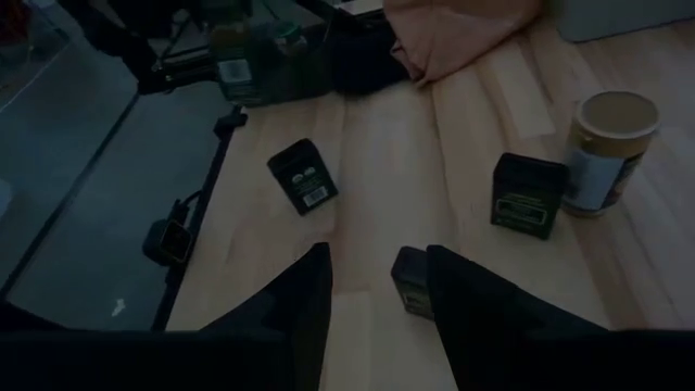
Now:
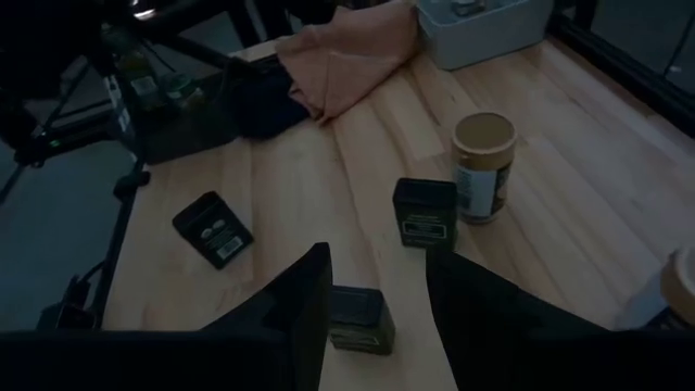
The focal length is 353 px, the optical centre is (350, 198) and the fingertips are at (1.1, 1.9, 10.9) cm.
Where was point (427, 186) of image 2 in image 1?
[536, 165]
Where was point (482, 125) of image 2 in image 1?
[618, 105]
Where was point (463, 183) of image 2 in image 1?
[578, 168]
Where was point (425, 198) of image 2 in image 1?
[530, 178]
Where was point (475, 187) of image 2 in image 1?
[591, 174]
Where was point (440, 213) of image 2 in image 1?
[544, 196]
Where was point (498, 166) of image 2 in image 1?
[628, 155]
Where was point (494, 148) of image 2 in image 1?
[628, 133]
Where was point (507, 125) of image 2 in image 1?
[651, 108]
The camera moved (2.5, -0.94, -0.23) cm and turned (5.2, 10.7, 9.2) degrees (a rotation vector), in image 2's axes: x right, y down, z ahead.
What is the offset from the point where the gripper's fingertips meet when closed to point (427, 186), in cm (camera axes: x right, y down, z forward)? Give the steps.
Same point in image 1: (536, 165)
Lens distortion: small, but the point shifts too little to triangulate reliably
Depth by eye ≈ 33.3 cm
Right of the camera = (x - centre x) × depth / focal length = (427 - 350) × 33.3 / 353 = 7.3 cm
Down from the camera = (y - centre y) × depth / focal length = (186 - 198) × 33.3 / 353 = -1.1 cm
Offset = (right, down, depth) - fingertips = (7.3, -1.1, 33.3) - (1.1, 1.9, 10.9) = (6.2, -3.0, 22.4) cm
Would the fingertips close on that exact spot? no
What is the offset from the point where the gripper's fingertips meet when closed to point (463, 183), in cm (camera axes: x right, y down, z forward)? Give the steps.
Same point in image 1: (578, 168)
Lens distortion: small, but the point shifts too little to triangulate reliably
Depth by eye ≈ 34.8 cm
Right of the camera = (x - centre x) × depth / focal length = (463 - 350) × 34.8 / 353 = 11.1 cm
Down from the camera = (y - centre y) × depth / focal length = (183 - 198) × 34.8 / 353 = -1.5 cm
Offset = (right, down, depth) - fingertips = (11.1, -1.5, 34.8) - (1.1, 1.9, 10.9) = (10.0, -3.4, 23.9) cm
Would the fingertips close on that exact spot? no
